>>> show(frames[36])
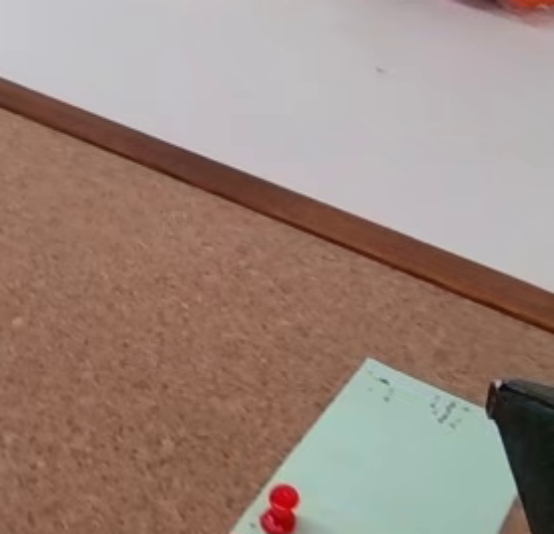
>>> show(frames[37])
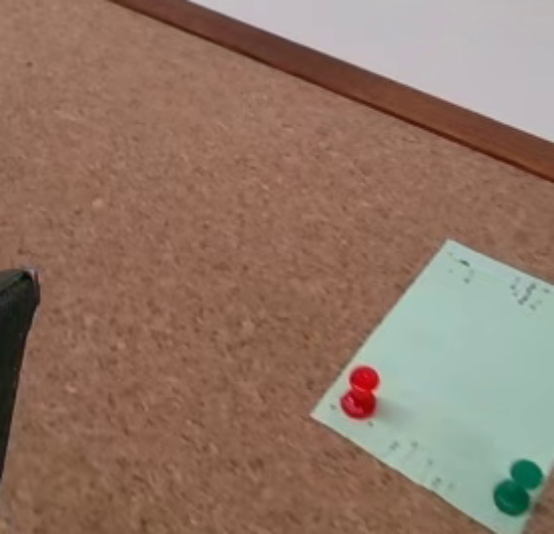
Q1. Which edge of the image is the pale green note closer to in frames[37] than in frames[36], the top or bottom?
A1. Top.

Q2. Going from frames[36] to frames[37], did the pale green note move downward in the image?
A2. No.

